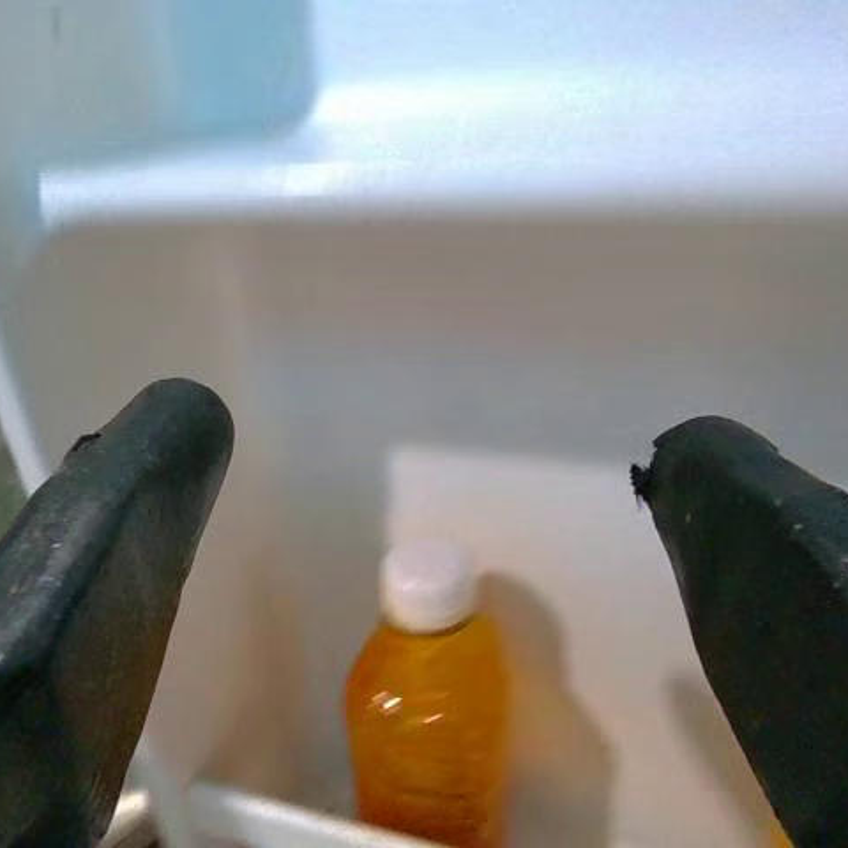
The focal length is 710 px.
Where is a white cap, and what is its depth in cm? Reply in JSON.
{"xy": [428, 575], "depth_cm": 22.9}
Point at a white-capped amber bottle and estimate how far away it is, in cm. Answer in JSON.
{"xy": [428, 684], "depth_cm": 23.6}
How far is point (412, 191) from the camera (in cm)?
13.5
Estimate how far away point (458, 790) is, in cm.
24.5
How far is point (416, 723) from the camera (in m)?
0.237
